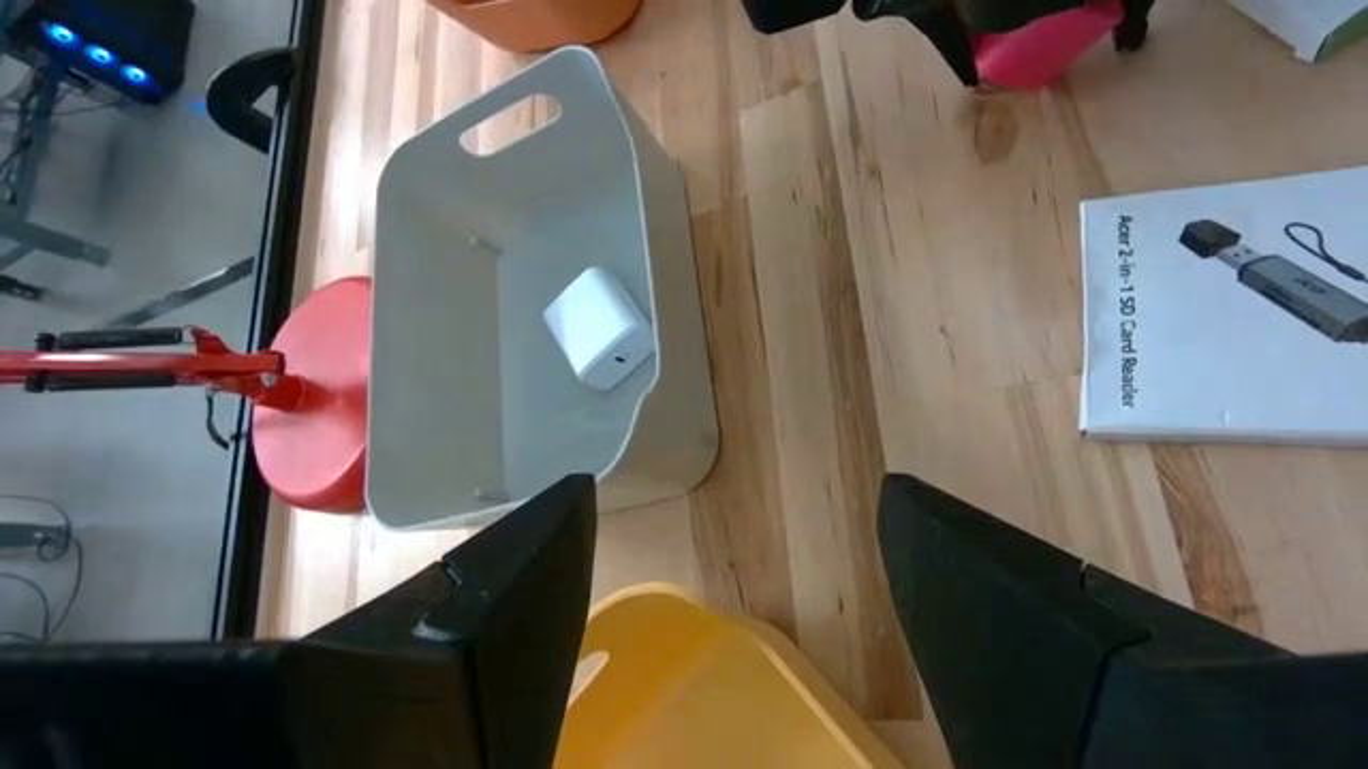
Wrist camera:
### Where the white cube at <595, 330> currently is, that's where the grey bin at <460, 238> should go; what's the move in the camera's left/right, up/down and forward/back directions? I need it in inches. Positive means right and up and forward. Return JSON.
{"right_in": 3.3, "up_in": -2.2, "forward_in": -2.4}

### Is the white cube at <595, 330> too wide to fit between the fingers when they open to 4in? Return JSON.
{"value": false}

